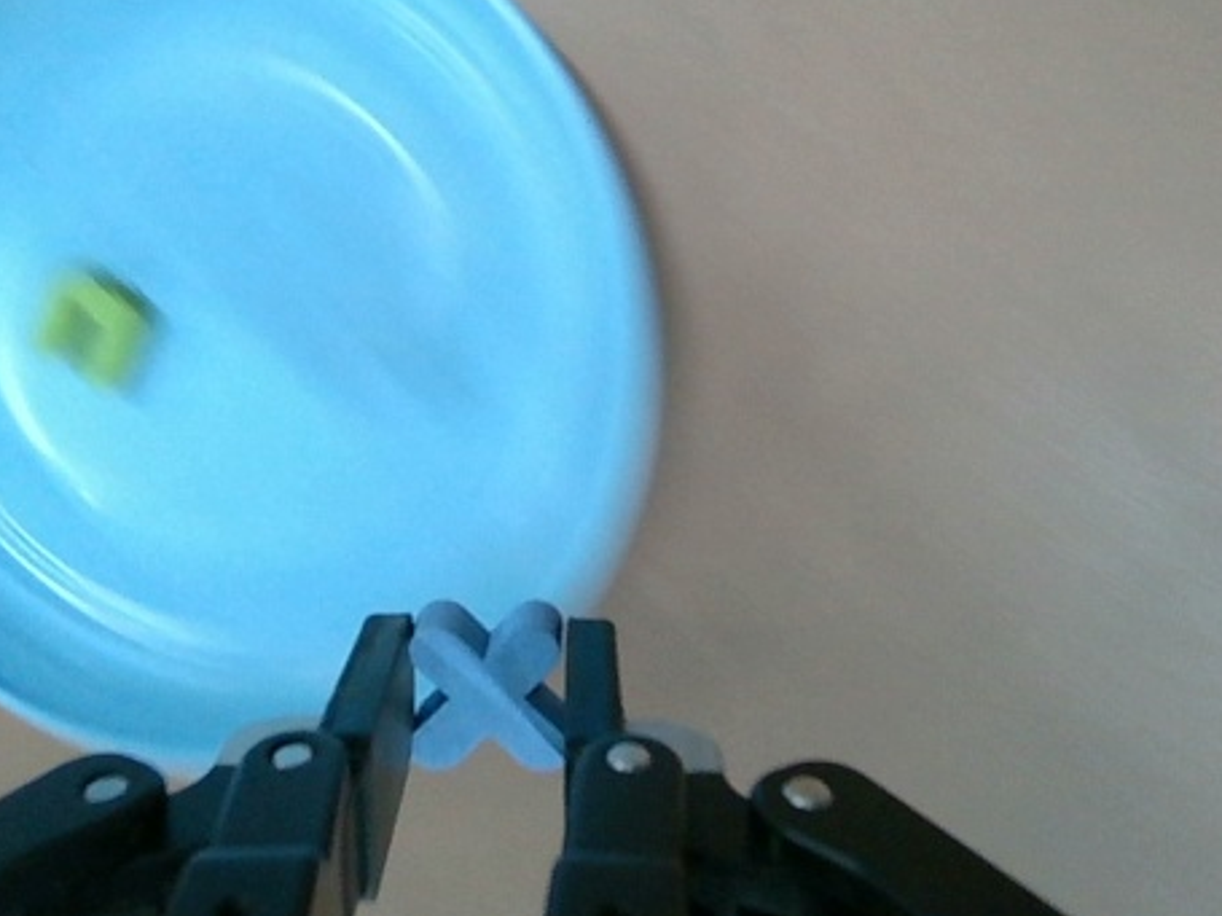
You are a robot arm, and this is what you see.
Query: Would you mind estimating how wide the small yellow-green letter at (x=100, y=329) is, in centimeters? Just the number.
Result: 2.6
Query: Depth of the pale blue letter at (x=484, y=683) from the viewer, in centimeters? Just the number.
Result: 14.6
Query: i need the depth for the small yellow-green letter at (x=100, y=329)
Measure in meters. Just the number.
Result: 0.233
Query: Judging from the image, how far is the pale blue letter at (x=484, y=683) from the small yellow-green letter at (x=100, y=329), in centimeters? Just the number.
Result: 13.6
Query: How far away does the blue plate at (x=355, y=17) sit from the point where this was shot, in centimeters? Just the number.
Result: 20.9
